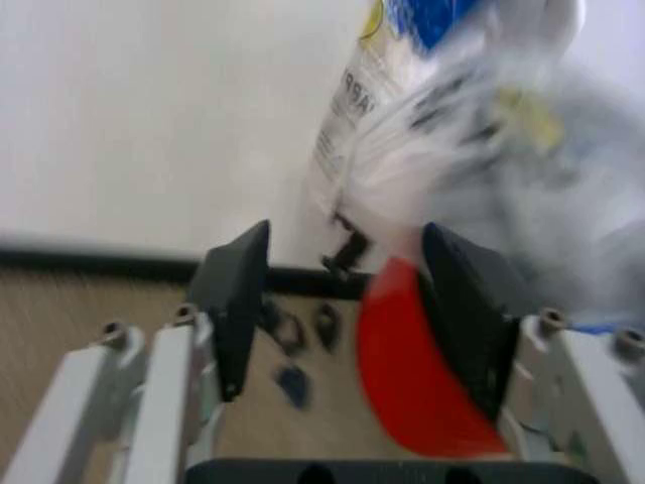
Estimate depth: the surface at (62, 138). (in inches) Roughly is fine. 16
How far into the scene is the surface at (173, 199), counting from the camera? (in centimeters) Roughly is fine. 47
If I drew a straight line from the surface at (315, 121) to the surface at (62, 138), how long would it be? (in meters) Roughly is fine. 0.32
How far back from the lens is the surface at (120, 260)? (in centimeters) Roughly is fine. 51
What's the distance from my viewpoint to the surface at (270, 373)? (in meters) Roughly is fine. 0.51
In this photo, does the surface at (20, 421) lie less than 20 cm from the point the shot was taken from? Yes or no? no
